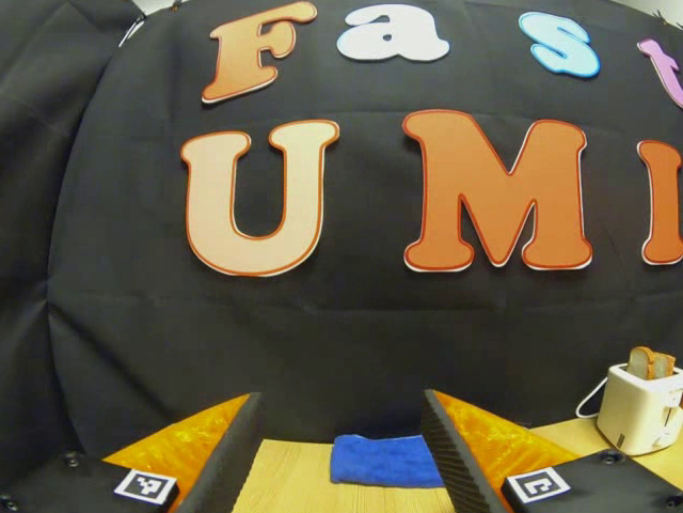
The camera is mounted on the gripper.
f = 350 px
(1) How much distance lies between the spot at (62, 146) and the spot at (426, 283), point to point, in m?
Solution: 0.891
(2) depth from camera for the spot at (372, 36)
(Unit: m)
Solution: 0.619
(3) Depth to the spot at (383, 148), please. (Unit: m)
Solution: 0.595
(4) How far is the spot at (280, 59) from me, looking through this camera, in m?
Solution: 0.641
